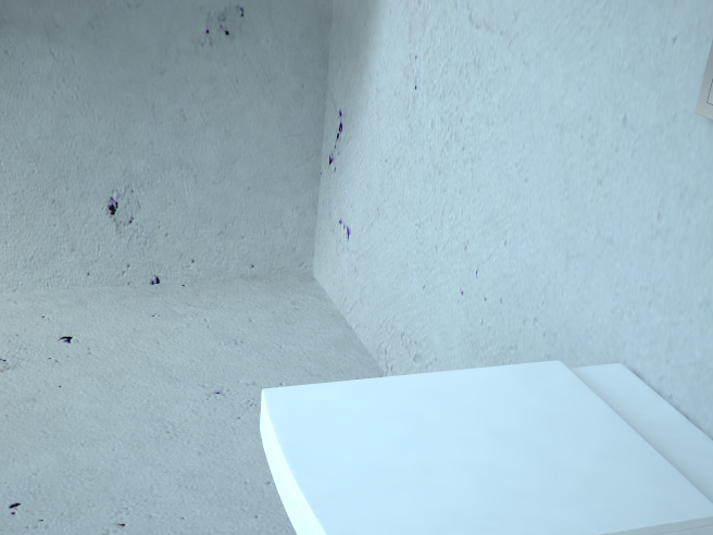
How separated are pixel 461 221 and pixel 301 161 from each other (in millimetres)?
703

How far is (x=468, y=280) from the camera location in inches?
58.9

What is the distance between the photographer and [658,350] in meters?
1.07

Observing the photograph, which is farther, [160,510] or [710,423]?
[160,510]

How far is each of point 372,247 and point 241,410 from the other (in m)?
0.42

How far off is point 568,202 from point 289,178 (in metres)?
1.01

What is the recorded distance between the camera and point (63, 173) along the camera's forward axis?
1963 millimetres

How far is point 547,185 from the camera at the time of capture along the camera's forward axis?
4.17 ft

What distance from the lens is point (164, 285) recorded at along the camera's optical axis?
2.13 metres

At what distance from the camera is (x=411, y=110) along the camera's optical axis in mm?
1667

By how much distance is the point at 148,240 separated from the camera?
6.84 feet

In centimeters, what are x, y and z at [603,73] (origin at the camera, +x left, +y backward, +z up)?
(-29, -114, 22)

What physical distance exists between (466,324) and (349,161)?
59 centimetres

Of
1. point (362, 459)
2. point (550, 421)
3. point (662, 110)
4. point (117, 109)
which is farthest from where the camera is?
point (117, 109)

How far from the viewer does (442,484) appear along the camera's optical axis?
857 millimetres

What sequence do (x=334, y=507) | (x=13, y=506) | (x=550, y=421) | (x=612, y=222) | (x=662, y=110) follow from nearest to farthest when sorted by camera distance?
(x=334, y=507)
(x=550, y=421)
(x=662, y=110)
(x=612, y=222)
(x=13, y=506)

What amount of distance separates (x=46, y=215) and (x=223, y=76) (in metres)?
0.47

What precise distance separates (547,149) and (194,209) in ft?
3.35

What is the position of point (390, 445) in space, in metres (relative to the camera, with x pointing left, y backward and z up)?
(-0.03, -0.91, -0.17)

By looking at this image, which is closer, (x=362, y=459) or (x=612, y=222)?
(x=362, y=459)

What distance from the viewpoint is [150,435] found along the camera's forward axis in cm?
158

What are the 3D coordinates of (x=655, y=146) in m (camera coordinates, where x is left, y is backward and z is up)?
(-0.32, -1.06, 0.13)

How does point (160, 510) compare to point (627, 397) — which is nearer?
point (627, 397)
